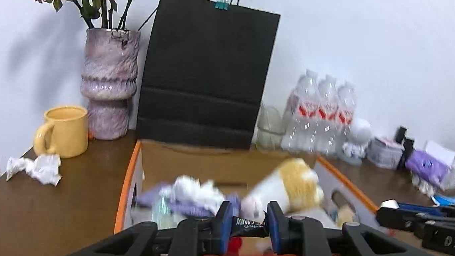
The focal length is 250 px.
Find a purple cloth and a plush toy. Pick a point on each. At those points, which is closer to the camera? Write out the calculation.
Purple cloth: pixel (422, 164), depth ≈ 61.8 cm
Plush toy: pixel (291, 185), depth ≈ 32.7 cm
Comparison: 32.7 < 61.8
Closer: plush toy
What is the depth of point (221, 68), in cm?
49.1
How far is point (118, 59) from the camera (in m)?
0.429
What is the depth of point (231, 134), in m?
0.544
